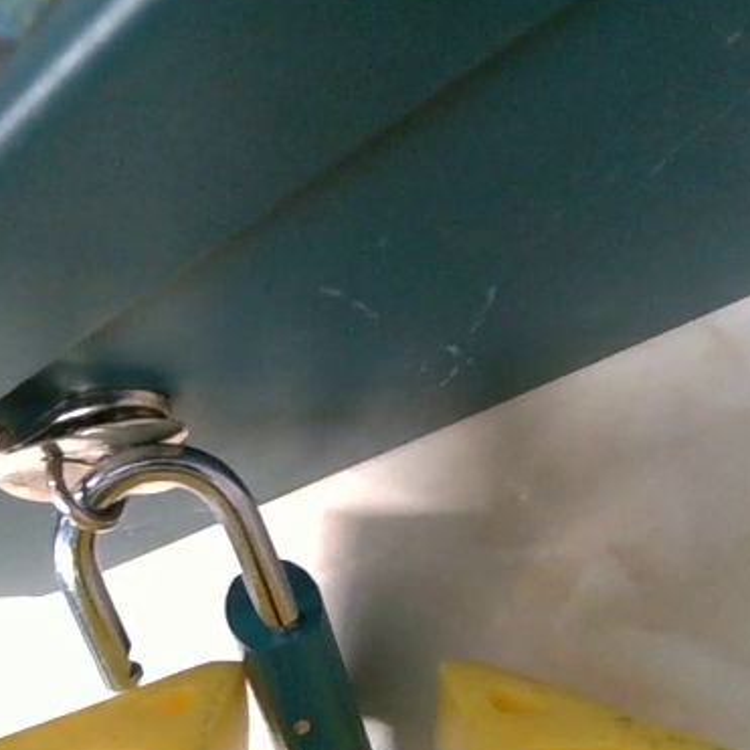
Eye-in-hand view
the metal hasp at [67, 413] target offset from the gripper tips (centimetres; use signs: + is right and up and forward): [-2.6, 4.0, -0.4]
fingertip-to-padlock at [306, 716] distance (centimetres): 0.8
